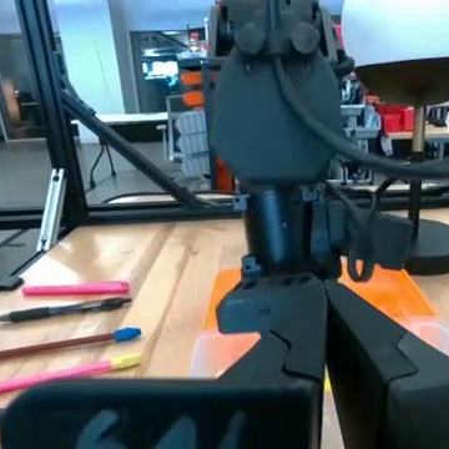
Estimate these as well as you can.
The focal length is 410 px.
Q: In the camera view, which side of the dark pen at (107, 304), right or left, faces toward the gripper?
A: right
Q: Answer true or false: in the wrist camera view, the gripper is to the left of the red-brown pencil at (124, 334).
A: false
Q: A hand reaching in from which edge of the photo is more likely to knock the dark pen at (107, 304), left or right?
A: left
